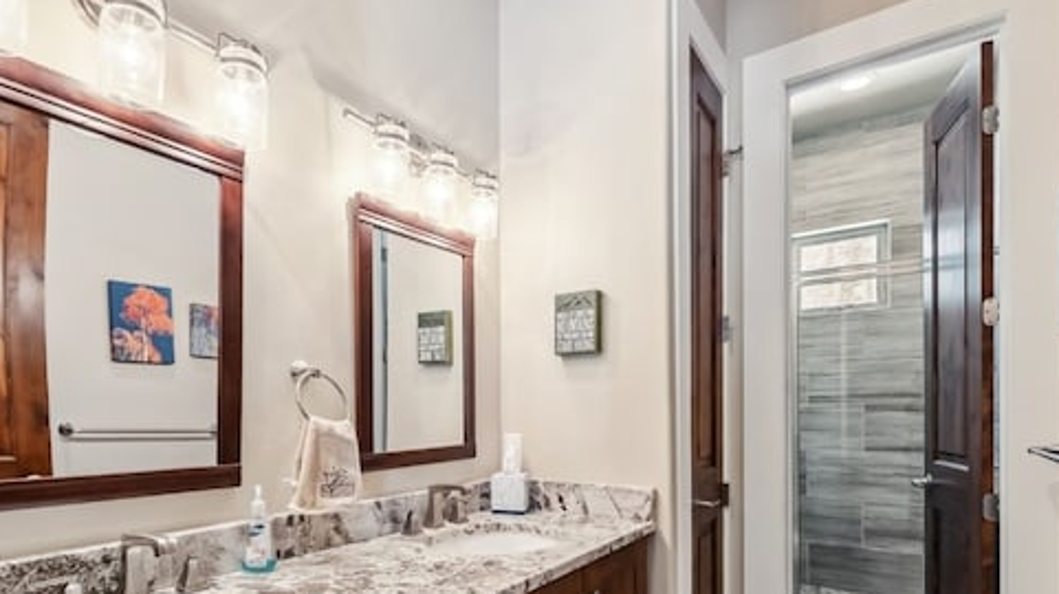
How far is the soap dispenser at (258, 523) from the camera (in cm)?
138.8
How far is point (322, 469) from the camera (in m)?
1.546
